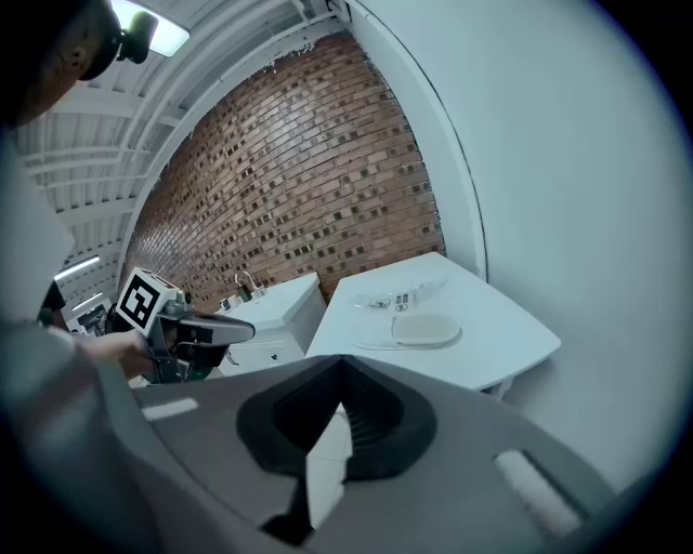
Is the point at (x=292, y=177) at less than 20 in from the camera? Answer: No
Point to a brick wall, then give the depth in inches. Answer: (x=291, y=174), 35.5 in
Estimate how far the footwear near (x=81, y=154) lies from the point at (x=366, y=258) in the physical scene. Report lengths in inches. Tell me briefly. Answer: I can't tell, because I don't see any footwear.
